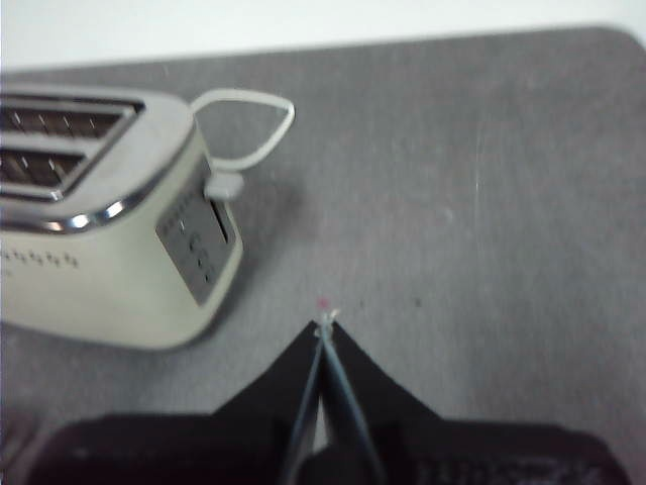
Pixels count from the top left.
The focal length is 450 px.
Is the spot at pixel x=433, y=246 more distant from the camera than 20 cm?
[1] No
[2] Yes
2
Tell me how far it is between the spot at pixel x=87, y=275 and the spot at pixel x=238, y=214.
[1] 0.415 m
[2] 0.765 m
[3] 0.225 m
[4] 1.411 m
3
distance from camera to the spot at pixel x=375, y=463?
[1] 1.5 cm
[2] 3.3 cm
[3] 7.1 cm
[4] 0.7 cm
3
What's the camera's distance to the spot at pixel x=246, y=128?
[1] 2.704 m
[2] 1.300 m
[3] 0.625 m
3
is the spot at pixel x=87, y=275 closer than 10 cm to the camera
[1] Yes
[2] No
2
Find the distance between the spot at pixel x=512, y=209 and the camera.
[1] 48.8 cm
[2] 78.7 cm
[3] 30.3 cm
1
